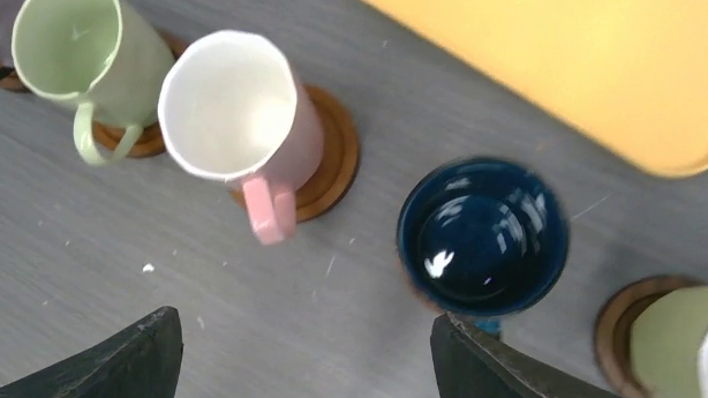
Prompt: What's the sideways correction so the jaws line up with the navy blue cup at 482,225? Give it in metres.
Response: right 0.115 metres

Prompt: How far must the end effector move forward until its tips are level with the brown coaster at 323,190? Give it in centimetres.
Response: 19.5 centimetres

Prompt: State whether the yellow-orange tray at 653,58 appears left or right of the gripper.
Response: right

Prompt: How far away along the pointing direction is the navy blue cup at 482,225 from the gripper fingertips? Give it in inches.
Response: 5.9 inches

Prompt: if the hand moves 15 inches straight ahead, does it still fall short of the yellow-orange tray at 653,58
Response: no

